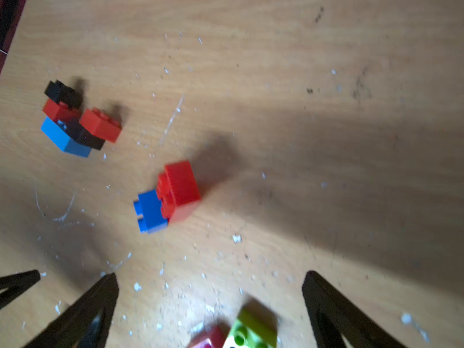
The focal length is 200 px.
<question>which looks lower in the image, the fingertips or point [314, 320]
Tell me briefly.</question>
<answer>Point [314, 320] is lower in the image.</answer>
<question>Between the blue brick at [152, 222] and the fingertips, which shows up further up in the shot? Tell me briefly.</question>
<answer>The blue brick at [152, 222] is further up in the shot.</answer>
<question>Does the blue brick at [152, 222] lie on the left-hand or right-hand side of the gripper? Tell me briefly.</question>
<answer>From the hand's current position, the blue brick at [152, 222] is to the left.</answer>
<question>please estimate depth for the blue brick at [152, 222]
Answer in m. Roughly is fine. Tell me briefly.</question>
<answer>Measured from the camera, the blue brick at [152, 222] is 0.17m away.</answer>
